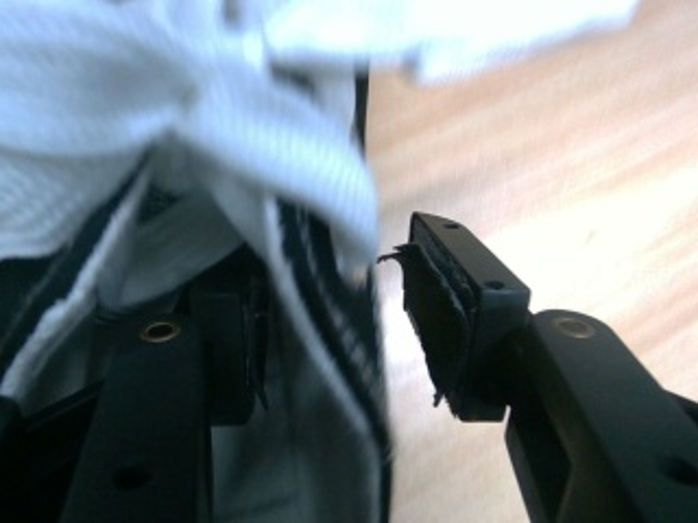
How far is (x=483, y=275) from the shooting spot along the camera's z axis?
8.1 cm

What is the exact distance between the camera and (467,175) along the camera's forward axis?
14.2 cm

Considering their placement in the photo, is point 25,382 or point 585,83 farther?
point 585,83

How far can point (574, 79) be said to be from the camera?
153 millimetres

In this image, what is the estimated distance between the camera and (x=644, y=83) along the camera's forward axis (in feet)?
0.526

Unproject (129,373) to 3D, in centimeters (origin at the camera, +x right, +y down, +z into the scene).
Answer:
(-3.0, 1.5, 6.2)

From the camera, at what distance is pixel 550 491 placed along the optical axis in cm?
7.0

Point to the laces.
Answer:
(59, 173)

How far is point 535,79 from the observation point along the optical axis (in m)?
0.149

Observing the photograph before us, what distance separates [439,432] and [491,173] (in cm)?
7.7

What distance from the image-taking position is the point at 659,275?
0.162 metres

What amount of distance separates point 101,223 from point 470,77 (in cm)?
11.0

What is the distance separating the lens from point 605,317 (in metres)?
0.156

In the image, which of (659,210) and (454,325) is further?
(659,210)

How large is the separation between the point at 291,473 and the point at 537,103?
0.127 meters

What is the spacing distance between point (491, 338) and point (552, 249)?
0.082m

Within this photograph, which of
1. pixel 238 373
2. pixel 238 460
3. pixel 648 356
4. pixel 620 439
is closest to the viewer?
pixel 620 439

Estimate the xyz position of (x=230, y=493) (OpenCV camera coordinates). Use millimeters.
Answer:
(-27, 53, 106)
